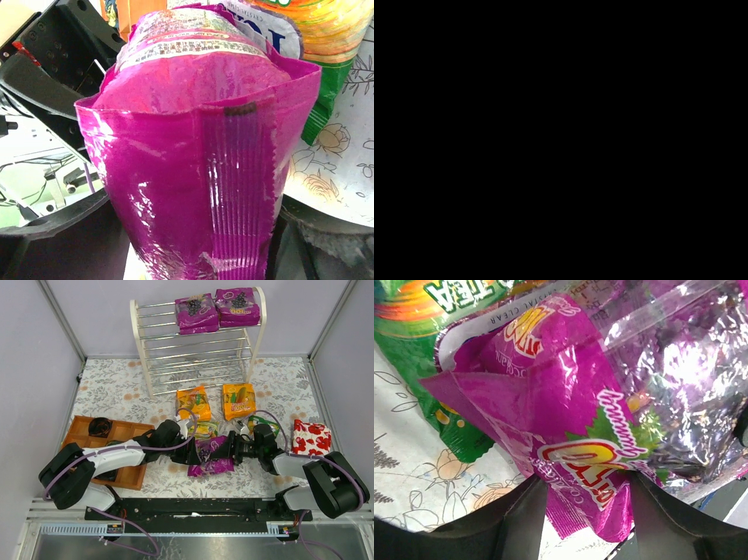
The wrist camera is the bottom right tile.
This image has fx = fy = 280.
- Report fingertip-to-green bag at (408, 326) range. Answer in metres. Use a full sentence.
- Right now, the green bag at (408, 326) is 0.103 m from the gripper tips.
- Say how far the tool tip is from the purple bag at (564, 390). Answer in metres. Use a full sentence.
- The purple bag at (564, 390) lies roughly 0.070 m from the fingertips.
